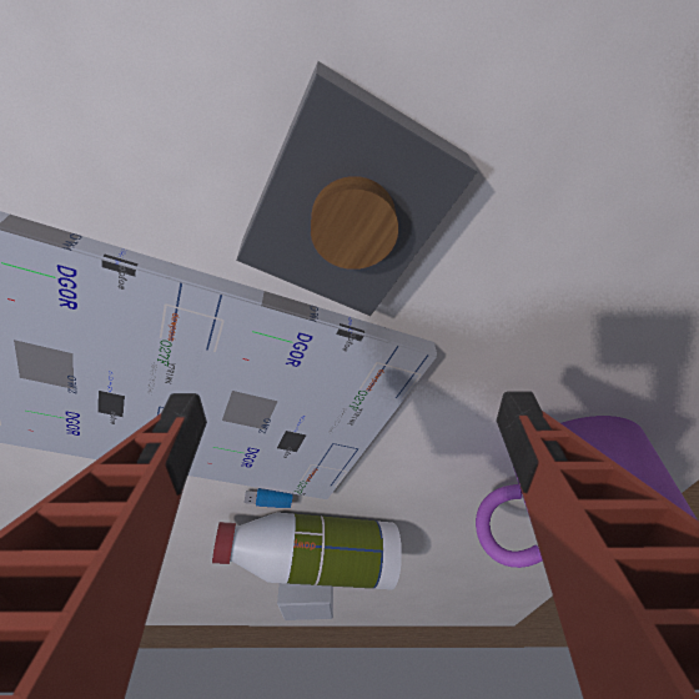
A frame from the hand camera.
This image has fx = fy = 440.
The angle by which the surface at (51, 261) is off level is 0 deg.
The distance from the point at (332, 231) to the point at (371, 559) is 10.9 in.
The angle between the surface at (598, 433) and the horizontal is 90 deg.
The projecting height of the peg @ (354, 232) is 0.4 in.
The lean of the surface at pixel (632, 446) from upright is 0 deg.
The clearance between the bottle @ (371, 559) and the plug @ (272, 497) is 0.4 in.
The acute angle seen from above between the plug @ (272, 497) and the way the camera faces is 77 deg.
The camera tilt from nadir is 44 deg.
